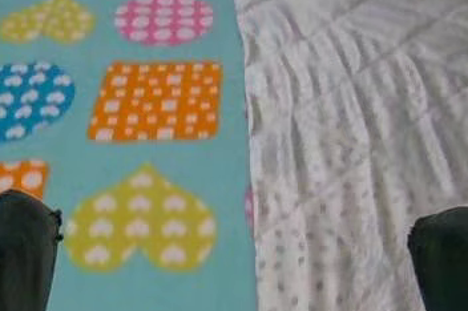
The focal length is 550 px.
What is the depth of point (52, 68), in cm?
63.9
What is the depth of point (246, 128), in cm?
55.8
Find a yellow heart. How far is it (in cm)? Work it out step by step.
Position in the image: (145, 213)
Edge pixels: (72, 217), (213, 217)
Size in the image = 213 − 72 = 141 px
True size ≈ 12.4 cm
Depth = focal length × true size / size in the image = 550 × 12.4 / 141 = 48.4 cm
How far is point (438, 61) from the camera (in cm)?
63.2
